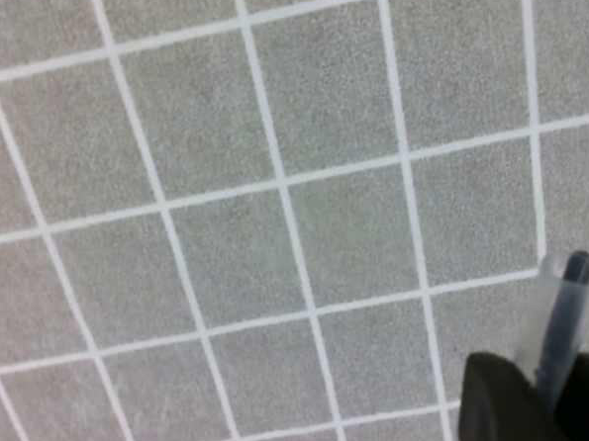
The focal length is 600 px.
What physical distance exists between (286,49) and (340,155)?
0.035 m

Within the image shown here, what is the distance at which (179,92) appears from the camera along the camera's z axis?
17.8cm

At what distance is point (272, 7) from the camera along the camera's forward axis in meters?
0.170

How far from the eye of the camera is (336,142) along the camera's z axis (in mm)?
184

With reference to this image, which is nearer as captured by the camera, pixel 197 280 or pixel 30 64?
pixel 30 64

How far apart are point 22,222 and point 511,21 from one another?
0.521 ft

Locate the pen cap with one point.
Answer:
[562,312]

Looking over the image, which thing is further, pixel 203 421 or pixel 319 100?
pixel 203 421

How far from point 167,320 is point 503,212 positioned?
0.117 meters

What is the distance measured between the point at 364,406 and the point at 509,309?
2.46 inches

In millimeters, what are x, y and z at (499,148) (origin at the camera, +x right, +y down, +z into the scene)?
(62, -22, 186)

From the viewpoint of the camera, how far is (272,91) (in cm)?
17.8

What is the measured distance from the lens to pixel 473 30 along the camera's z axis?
6.79 inches

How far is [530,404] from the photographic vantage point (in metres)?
0.083

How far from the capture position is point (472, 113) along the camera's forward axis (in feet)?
0.595

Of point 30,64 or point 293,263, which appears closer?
point 30,64

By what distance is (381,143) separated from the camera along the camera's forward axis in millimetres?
184

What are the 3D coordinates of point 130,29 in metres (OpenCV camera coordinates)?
(-0.046, -0.054, 0.171)
